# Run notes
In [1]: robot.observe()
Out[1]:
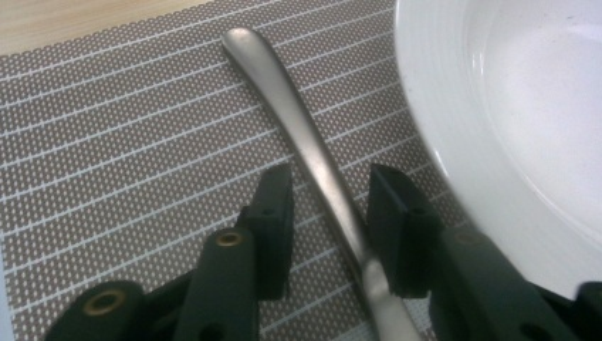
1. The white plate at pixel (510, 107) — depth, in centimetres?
12.3 cm
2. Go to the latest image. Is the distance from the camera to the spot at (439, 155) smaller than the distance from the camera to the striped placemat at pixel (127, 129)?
Yep
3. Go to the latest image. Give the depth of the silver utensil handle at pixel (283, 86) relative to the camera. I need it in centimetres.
12.1 cm
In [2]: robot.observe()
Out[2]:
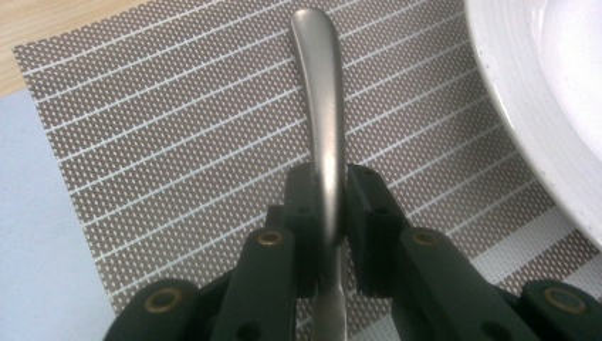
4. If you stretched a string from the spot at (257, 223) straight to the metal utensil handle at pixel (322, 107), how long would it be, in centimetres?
4.6 cm
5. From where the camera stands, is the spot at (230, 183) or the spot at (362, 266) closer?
The spot at (362, 266)
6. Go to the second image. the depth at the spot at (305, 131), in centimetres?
10.6 cm
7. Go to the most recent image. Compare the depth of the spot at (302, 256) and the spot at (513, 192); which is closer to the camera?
The spot at (302, 256)
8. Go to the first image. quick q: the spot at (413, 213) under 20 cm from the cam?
Yep
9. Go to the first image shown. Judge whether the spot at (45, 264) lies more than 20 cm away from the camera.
Nope
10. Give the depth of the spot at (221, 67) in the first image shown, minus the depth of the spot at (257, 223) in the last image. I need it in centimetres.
2.1 cm
